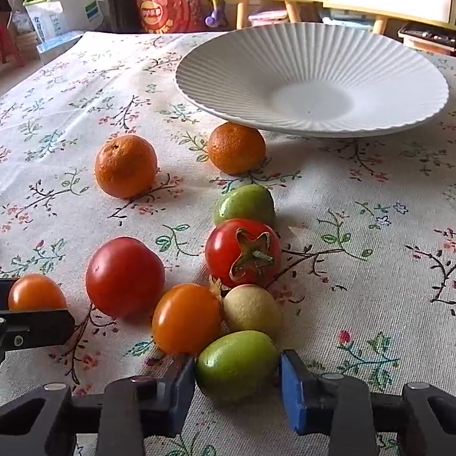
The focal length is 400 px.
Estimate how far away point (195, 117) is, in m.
0.30
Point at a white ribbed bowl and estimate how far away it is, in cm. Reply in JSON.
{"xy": [313, 80], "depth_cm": 30.6}
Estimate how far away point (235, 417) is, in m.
0.15
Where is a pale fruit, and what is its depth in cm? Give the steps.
Pixel: (252, 310)
Edge pixels: (222, 304), (282, 317)
Span in the image = √((282 - 222)² + (317 - 304)²) = 61 px
Real span ≈ 2.7 cm
Depth = focal length × real span / span in the image = 400 × 2.7 / 61 = 17.7 cm
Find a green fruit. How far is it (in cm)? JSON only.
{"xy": [236, 364], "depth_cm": 13.0}
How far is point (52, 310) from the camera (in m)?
0.17
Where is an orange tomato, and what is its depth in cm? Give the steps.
Pixel: (186, 318)
Edge pixels: (152, 320), (222, 318)
Span in the image = √((222 - 152)² + (320 - 318)²) = 70 px
Real span ≈ 3.0 cm
Depth = focal length × real span / span in the image = 400 × 3.0 / 70 = 17.1 cm
